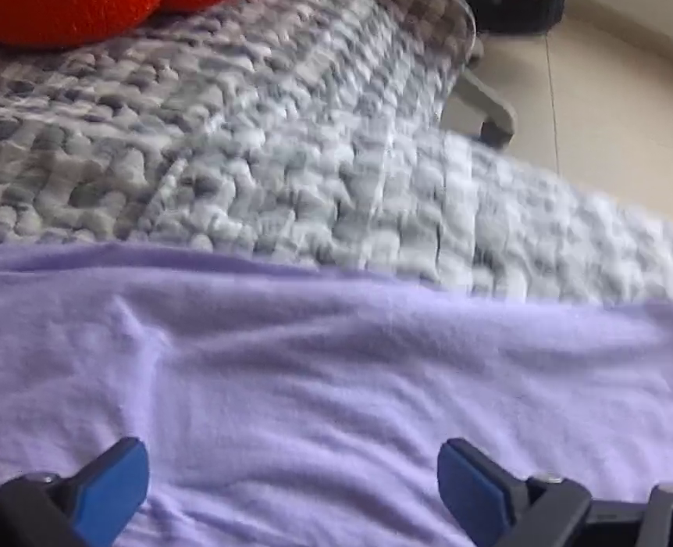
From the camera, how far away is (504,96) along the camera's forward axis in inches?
49.34

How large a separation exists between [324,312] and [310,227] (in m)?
0.052

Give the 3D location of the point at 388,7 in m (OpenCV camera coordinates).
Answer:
(0.056, -0.268, 0.546)

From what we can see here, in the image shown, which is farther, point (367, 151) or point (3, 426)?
point (367, 151)

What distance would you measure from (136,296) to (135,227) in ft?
0.189

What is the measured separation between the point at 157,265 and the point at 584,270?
20.2cm

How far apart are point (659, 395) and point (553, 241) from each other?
0.324 ft

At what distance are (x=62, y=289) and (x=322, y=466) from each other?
0.114 meters

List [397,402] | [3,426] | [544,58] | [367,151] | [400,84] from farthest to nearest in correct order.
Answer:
[544,58] > [400,84] > [367,151] > [397,402] > [3,426]

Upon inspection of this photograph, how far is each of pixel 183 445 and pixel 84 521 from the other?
82 millimetres

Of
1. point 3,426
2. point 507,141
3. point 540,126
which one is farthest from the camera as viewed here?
point 540,126

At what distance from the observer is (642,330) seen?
23.9 cm

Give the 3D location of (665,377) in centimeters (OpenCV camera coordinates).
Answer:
(14.6, 4.3, 22.6)

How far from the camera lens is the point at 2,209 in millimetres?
250

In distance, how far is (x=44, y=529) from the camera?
0.238ft

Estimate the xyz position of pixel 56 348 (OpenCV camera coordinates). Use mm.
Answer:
(-97, 25, 185)

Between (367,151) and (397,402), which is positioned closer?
(397,402)

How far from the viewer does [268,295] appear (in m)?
0.209

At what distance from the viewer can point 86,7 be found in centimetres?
31.8

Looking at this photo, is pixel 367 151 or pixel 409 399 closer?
pixel 409 399

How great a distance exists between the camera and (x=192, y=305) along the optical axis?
0.203 m

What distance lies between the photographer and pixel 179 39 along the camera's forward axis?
388 mm

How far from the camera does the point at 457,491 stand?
124 millimetres
